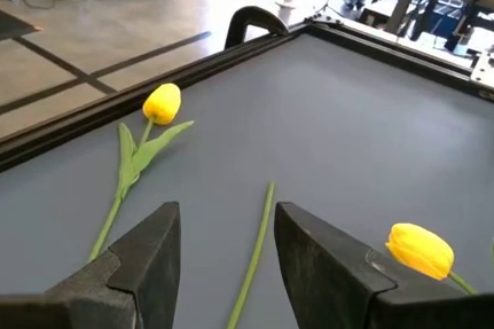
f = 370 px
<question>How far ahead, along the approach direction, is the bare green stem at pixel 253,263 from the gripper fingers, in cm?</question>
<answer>13.2 cm</answer>
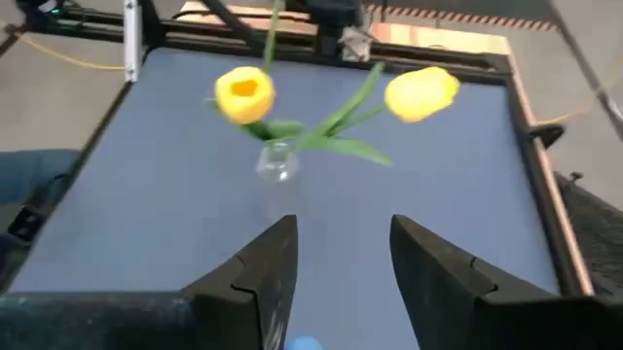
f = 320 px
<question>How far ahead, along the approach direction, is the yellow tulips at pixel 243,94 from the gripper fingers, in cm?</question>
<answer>9.2 cm</answer>
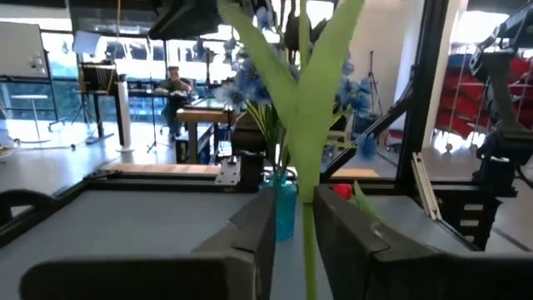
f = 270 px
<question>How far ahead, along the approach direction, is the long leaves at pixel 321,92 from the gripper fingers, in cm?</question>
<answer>1.8 cm</answer>
